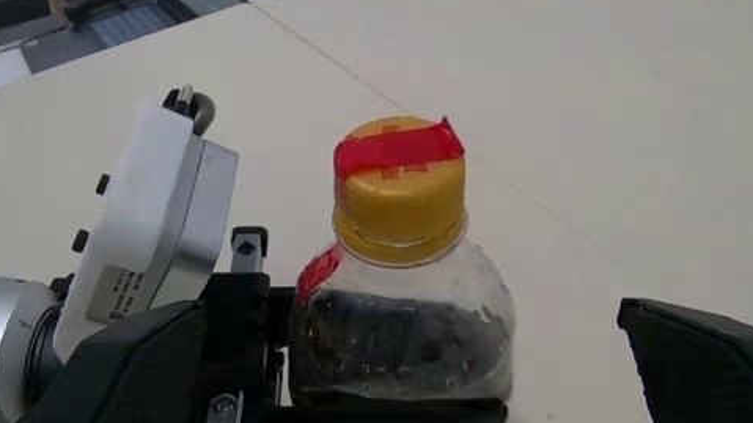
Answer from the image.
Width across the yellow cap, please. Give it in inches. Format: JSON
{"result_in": 1.1}

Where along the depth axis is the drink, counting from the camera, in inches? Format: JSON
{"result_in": 6.4}

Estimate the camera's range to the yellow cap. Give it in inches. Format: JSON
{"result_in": 5.1}

